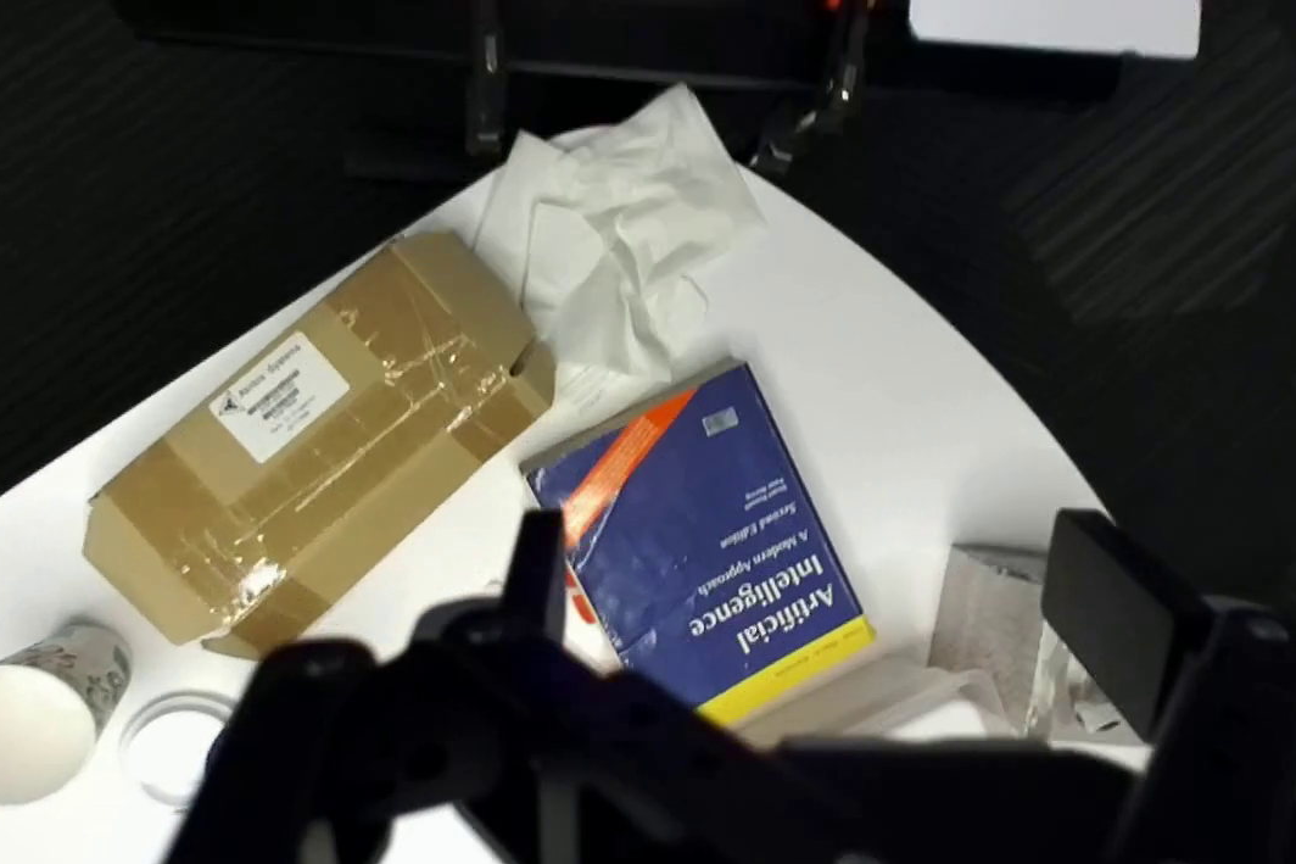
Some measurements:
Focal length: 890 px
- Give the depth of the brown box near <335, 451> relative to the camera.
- 22.5 inches
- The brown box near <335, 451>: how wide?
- 5.9 inches
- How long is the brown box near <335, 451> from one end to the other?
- 12.5 inches
